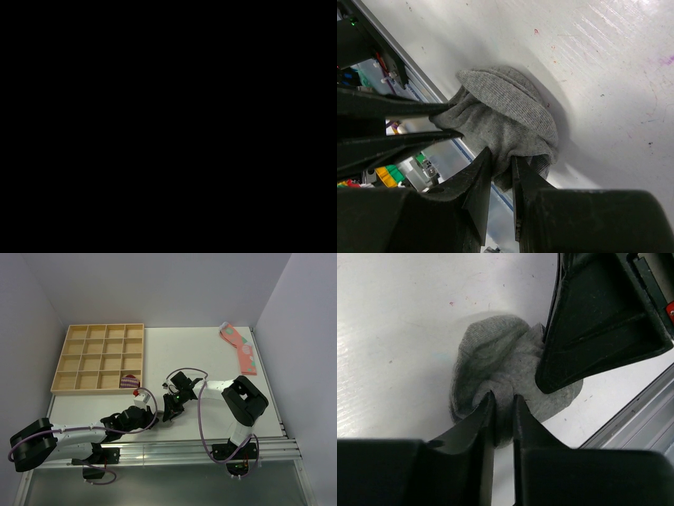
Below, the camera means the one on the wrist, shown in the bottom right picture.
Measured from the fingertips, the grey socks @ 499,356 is 1.4 in away.
